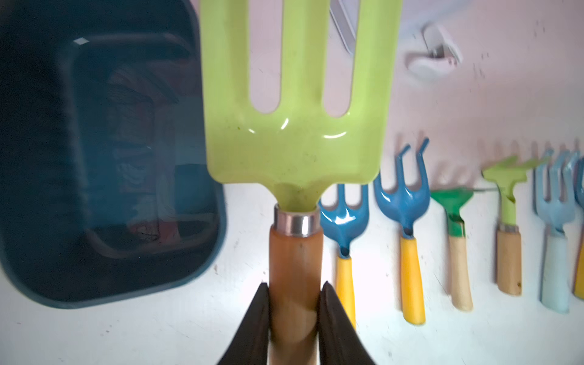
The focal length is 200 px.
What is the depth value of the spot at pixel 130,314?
It's about 0.226m away.
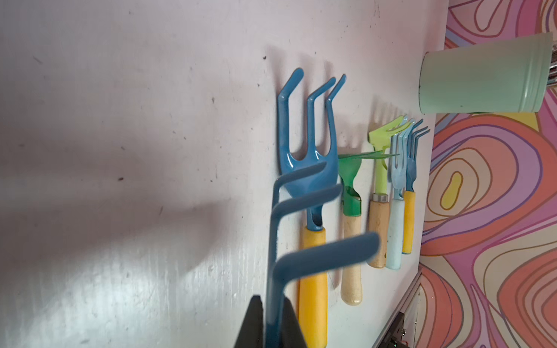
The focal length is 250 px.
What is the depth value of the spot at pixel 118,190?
It's about 0.100m away.
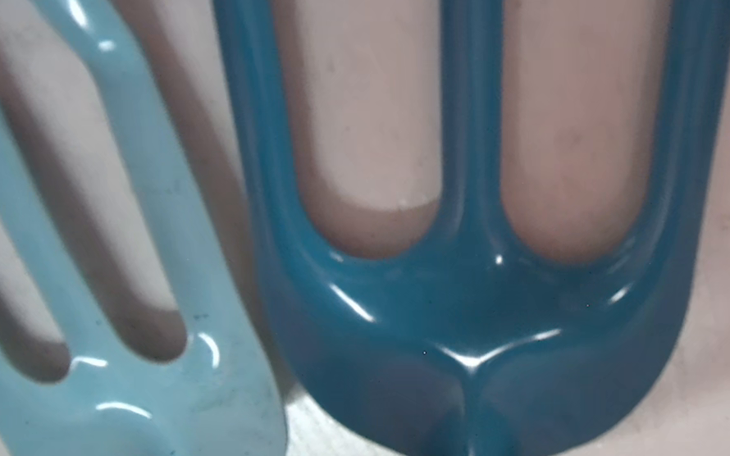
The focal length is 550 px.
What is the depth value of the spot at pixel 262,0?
It's about 0.085m away.
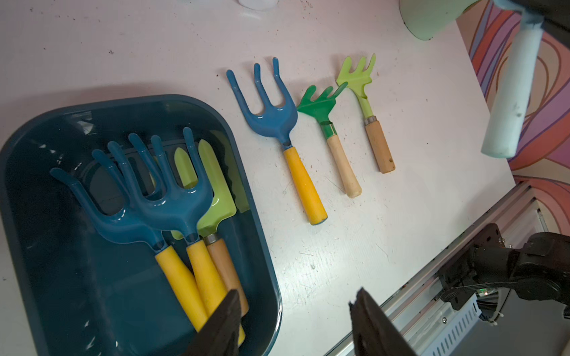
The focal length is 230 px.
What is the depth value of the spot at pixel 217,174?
It's about 0.262m away.
